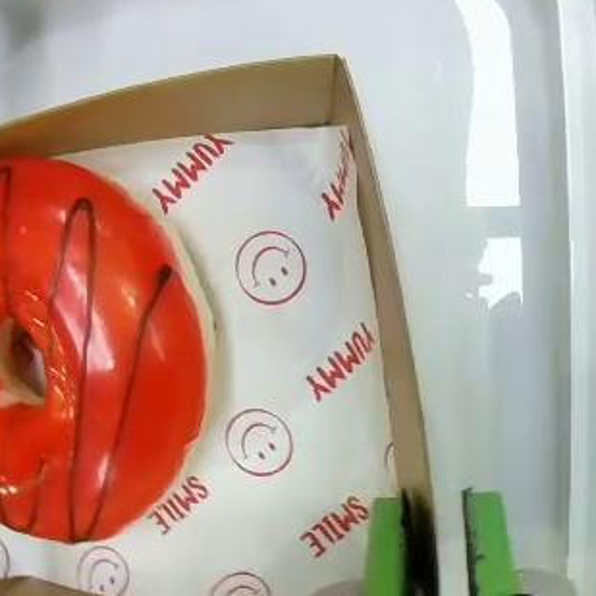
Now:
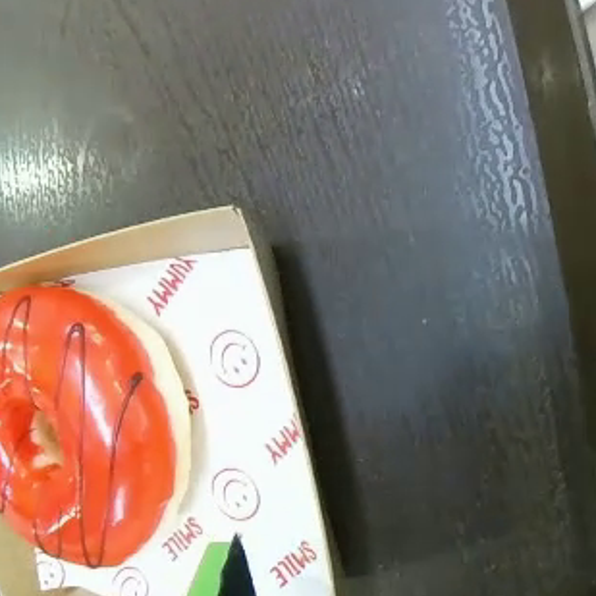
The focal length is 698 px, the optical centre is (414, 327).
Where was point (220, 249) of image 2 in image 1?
moved
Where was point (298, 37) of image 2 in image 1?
out of view
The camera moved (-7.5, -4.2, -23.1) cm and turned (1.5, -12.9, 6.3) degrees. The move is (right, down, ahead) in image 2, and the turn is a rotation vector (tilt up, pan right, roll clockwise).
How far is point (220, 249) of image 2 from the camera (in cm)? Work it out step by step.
In image 1: it moved, so can't triangulate
Depth by eye ~ 18.2 cm
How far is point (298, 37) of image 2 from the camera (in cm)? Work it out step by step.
In image 1: out of view, so can't triangulate
Depth by eye ~ 19.0 cm
